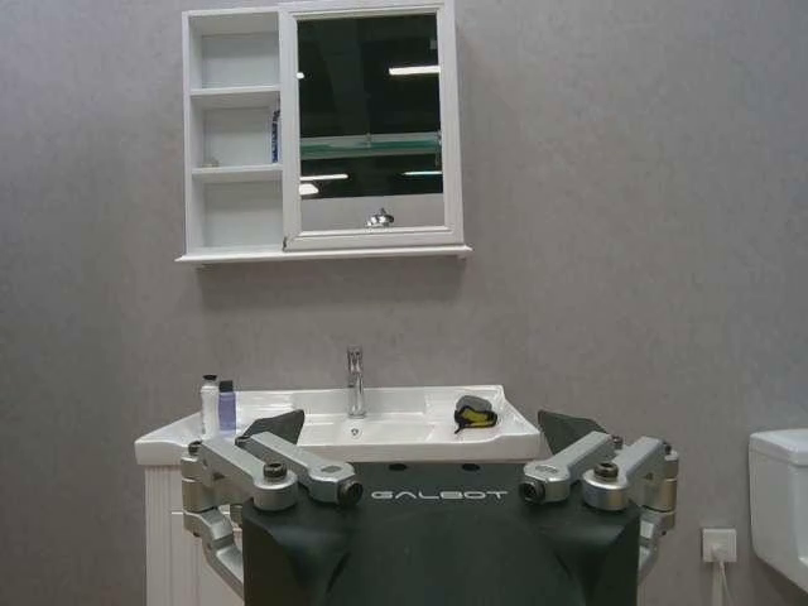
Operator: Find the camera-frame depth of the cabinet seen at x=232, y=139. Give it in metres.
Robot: 1.422m
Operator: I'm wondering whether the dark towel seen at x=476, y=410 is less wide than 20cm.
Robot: Yes
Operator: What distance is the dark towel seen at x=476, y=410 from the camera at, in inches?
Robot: 46.7in
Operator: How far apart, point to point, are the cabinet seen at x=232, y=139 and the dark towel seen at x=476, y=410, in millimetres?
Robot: 1020mm
